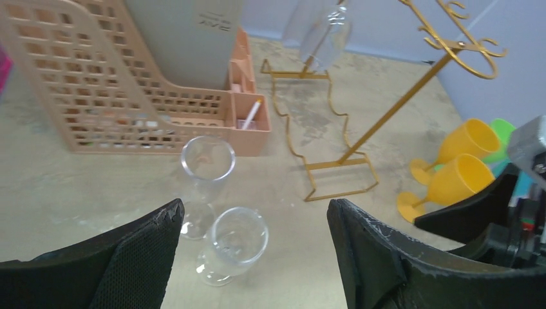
Projected onto the approach axis, the distance from the fingertips to the peach organizer at pixel (120, 112) comes to 22.2 cm.
Compared with the fingertips, the peach organizer at pixel (120, 112) sits off to the side by 21.0 cm to the left.
